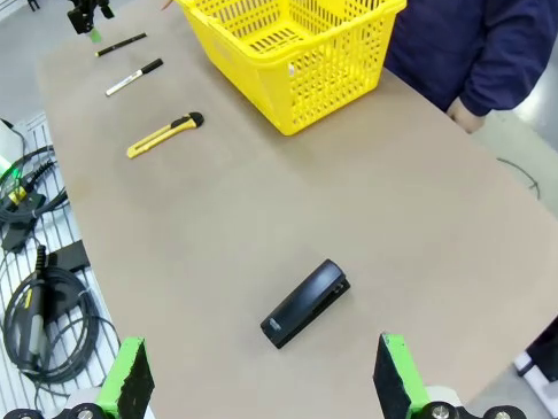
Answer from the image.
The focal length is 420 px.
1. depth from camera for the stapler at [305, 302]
45.8cm
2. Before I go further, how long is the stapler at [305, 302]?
11.3cm
